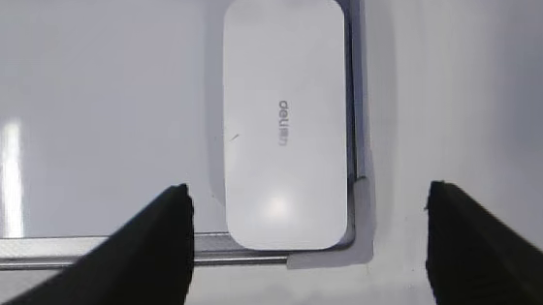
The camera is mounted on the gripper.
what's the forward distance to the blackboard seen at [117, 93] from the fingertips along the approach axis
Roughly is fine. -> It's 15cm.
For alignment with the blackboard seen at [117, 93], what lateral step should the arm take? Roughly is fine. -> My estimate is 10cm left.
